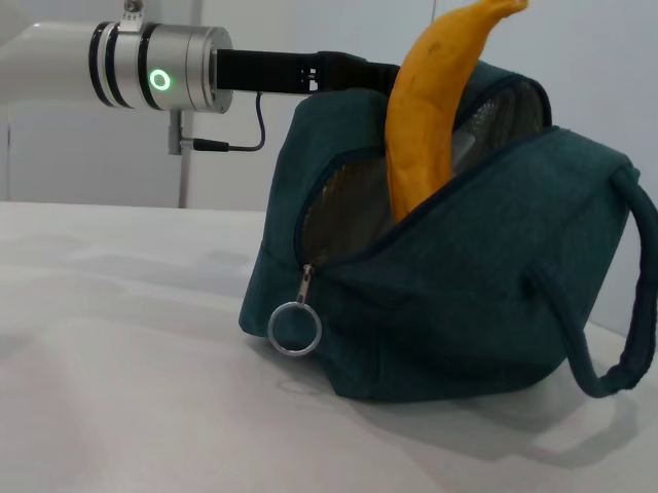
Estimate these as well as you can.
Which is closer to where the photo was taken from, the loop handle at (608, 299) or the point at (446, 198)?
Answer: The point at (446, 198) is closest.
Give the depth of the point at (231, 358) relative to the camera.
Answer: About 15.9 inches from the camera.
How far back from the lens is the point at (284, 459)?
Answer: 12.0 inches or so.
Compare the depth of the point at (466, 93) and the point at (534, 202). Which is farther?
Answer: the point at (466, 93)
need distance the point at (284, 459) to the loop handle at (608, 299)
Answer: Just about 14.5 inches.
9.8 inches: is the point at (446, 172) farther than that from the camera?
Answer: Yes.
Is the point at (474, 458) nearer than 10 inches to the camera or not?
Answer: No.
